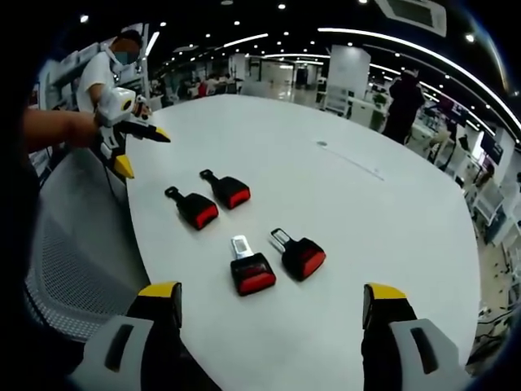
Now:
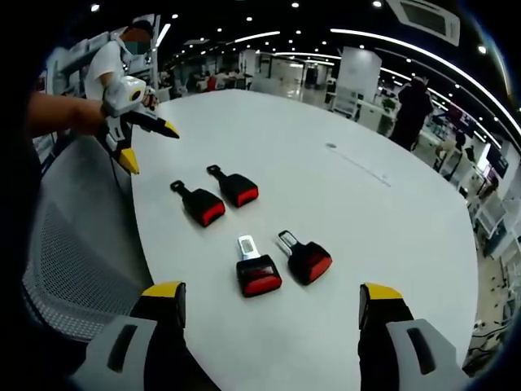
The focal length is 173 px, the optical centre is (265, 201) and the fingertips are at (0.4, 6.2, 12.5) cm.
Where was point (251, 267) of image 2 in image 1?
[244, 266]
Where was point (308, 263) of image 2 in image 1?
[302, 259]
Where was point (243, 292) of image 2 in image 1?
[238, 291]
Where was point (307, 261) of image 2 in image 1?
[300, 257]
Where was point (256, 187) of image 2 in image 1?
[248, 188]
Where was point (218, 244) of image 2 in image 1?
[213, 246]
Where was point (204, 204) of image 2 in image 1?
[198, 208]
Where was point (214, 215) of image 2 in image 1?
[208, 218]
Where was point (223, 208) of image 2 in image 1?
[216, 211]
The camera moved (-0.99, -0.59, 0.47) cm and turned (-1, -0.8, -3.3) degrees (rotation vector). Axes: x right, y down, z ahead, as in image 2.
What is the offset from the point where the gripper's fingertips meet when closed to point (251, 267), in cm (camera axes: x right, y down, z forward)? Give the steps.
In image 1: (244, 266)
Lens distortion: small
Corrected for the turn = (244, 266) rotated by (1, 0.8, 3.3) degrees = (243, 261)
Disparity in x = 243 - 251 = -8 px, too small to triangulate
Estimated depth ≈ 20.3 cm
Right of the camera ≈ -1.8 cm
Down from the camera ≈ 8.2 cm
Offset = (right, down, depth) - fingertips = (-1.8, 8.2, 20.3) - (0.4, 6.2, 12.5) = (-2.2, 2.0, 7.8) cm
Between the fingers? no
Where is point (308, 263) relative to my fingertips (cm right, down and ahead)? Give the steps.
In image 1: (302, 259)
Lens distortion: small
Corrected for the turn = (302, 259) rotated by (1, 0.8, 3.3) degrees = (301, 258)
Disparity in x = 301 - 308 = -7 px, too small to triangulate
Estimated depth ≈ 21.2 cm
Right of the camera ≈ 5.6 cm
Down from the camera ≈ 8.1 cm
Offset = (right, down, depth) - fingertips = (5.6, 8.1, 21.2) - (0.4, 6.2, 12.5) = (5.2, 1.9, 8.7) cm
Between the fingers? no
